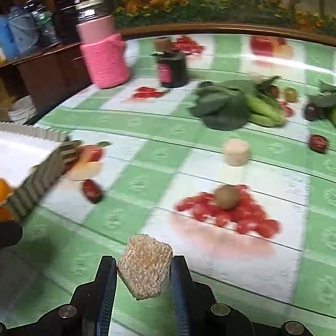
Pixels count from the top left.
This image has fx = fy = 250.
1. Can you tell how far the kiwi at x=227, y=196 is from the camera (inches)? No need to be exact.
8 in.
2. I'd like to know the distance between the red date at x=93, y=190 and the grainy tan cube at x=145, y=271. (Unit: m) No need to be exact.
0.15 m.
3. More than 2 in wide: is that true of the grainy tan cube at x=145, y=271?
No.
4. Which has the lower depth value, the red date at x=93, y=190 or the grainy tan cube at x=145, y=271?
The grainy tan cube.
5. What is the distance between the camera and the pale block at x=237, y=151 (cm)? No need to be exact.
23 cm.
